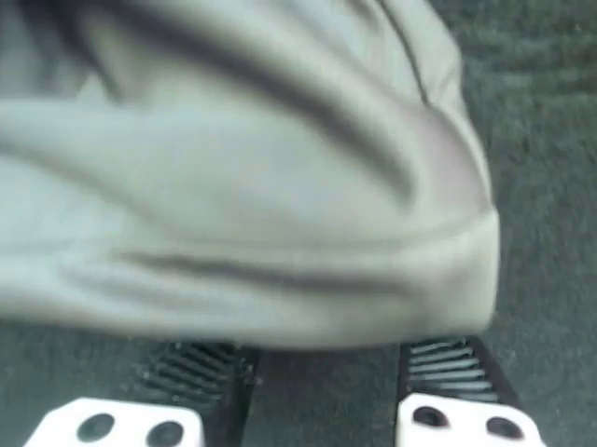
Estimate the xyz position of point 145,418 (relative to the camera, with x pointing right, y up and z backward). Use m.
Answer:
(-0.029, -0.039, -0.083)

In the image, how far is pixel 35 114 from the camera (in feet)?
0.455

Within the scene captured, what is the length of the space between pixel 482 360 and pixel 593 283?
0.177ft

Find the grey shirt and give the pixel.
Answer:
(234,168)

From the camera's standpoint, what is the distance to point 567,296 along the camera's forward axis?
13.3 centimetres

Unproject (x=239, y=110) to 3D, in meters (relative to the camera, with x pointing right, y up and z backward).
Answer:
(-0.017, 0.034, -0.135)

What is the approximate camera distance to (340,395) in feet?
0.505

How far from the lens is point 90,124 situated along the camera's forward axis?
5.47 inches

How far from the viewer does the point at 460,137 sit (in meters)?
0.129

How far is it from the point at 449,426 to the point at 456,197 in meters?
0.071

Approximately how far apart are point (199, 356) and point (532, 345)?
0.108 metres

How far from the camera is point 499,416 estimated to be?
8.7 cm

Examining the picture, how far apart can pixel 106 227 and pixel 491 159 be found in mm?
123

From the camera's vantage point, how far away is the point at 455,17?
108mm

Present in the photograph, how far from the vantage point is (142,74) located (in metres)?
0.135
